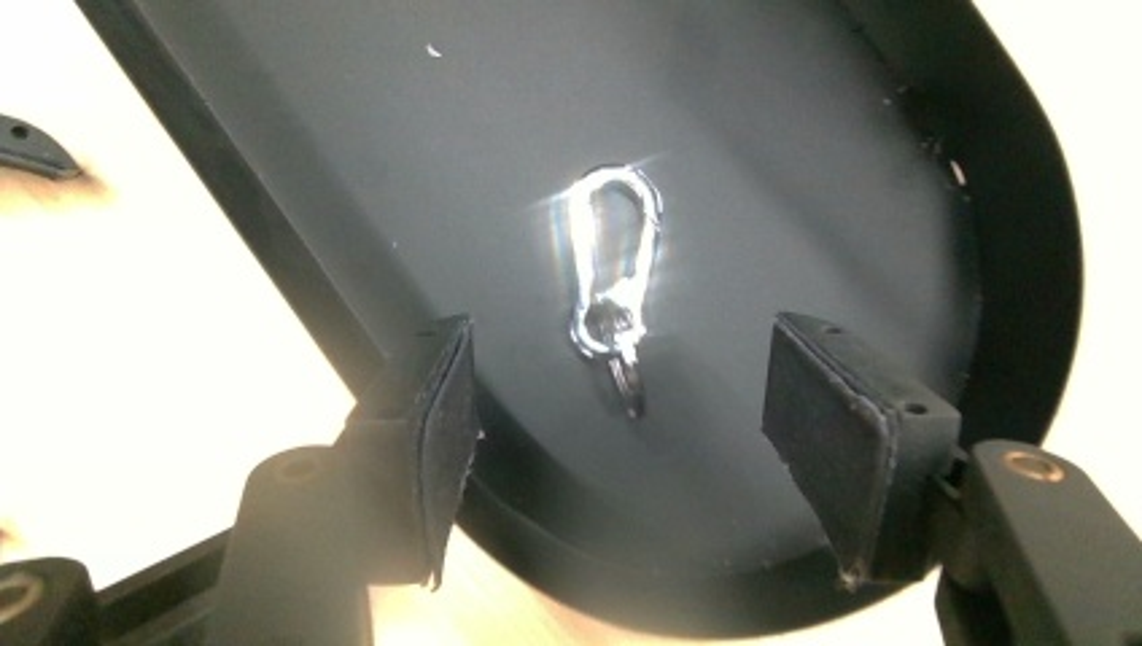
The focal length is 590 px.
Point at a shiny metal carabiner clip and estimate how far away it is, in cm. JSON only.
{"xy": [615, 275], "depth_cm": 15.1}
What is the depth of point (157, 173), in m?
0.15
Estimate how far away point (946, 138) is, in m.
0.15
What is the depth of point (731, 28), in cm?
15.1
